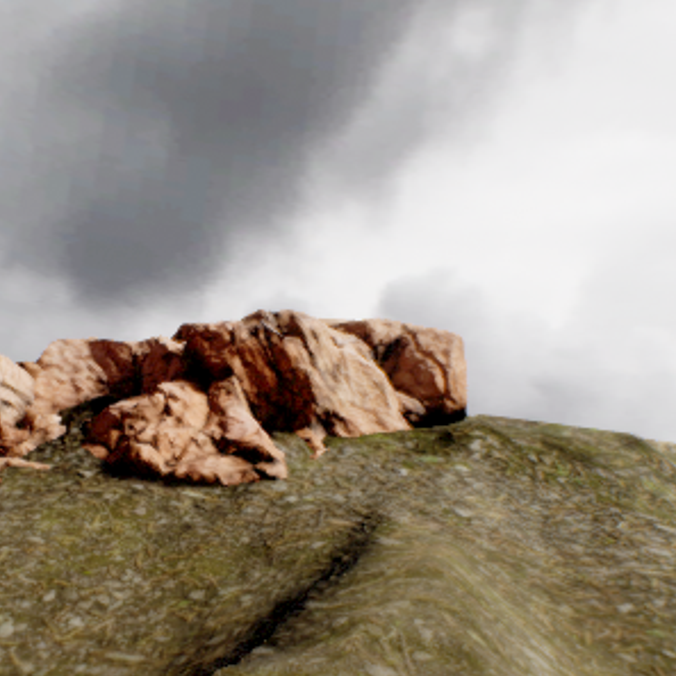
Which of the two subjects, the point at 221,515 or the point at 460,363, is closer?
the point at 221,515

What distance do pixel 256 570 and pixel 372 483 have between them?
15026mm

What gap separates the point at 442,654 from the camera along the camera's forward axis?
779 inches

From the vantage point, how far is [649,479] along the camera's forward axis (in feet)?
184

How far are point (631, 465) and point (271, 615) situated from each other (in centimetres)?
4019

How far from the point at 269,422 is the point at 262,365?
457cm

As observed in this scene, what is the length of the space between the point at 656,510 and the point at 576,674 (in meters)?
27.5

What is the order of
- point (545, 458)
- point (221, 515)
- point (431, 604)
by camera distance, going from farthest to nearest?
point (545, 458) → point (221, 515) → point (431, 604)

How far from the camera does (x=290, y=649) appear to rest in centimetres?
1986

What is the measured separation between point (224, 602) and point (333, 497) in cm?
1546

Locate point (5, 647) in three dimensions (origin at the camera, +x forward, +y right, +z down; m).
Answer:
(26.55, -13.59, 12.77)

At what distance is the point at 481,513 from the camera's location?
4420 centimetres

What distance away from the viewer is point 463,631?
70.5 ft

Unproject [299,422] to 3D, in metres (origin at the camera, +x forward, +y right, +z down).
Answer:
(57.15, -3.25, 6.96)

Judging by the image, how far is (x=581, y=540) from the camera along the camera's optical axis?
142ft

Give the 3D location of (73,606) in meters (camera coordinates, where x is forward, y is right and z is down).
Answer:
(30.48, -12.05, 12.40)

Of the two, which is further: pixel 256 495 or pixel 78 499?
pixel 256 495

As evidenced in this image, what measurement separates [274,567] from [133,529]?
10340 millimetres

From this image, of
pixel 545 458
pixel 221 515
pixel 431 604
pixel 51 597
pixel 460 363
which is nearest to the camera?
pixel 431 604

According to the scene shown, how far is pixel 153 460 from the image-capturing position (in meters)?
47.2

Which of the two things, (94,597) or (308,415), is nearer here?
(94,597)

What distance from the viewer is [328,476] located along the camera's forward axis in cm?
4878

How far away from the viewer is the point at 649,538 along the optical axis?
44616 mm
